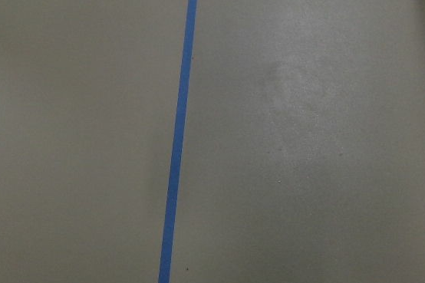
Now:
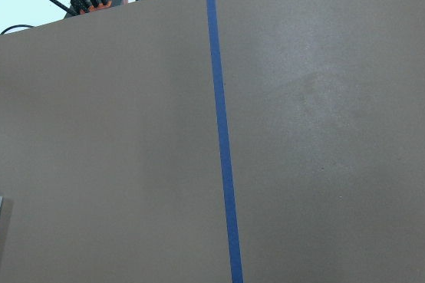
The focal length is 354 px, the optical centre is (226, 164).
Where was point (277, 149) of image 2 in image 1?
[231, 130]
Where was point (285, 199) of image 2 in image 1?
[231, 178]
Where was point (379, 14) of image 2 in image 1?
[348, 15]
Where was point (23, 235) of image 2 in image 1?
out of view
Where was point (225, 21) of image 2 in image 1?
[202, 1]
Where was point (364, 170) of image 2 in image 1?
[308, 160]
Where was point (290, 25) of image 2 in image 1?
[263, 14]
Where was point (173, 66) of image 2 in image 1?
[146, 37]
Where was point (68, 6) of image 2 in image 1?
out of view
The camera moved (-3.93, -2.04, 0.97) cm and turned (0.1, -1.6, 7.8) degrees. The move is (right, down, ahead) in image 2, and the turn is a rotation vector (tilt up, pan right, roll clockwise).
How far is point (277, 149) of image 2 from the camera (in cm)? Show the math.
Same point in image 1: (231, 130)
Lens distortion: small
Corrected for the turn = (231, 130) rotated by (-0.1, 1.6, -7.8) degrees = (236, 130)
Parallax in x = 236 − 277 = -41 px
Pixels from centre = 236 − 226 = 10 px
Depth = (focal length × move right − pixels from centre × move ahead) ÷ parallax = (354 × (-3.93) − 10 × 0.97) ÷ (-41) = (-1391.22 − 9.7) ÷ (-41) = -1400.92 ÷ (-41) = 34.2 cm
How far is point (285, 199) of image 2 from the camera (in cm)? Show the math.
Same point in image 1: (231, 178)
Lens distortion: small
Corrected for the turn = (231, 178) rotated by (-0.1, 1.6, -7.8) degrees = (243, 177)
Parallax in x = 243 − 285 = -42 px
Pixels from centre = 243 − 226 = 17 px
Depth = (focal length × move right − pixels from centre × move ahead) ÷ parallax = (354 × (-3.93) − 17 × 0.97) ÷ (-42) = (-1391.22 − 16.49) ÷ (-42) = -1407.71 ÷ (-42) = 33.5 cm
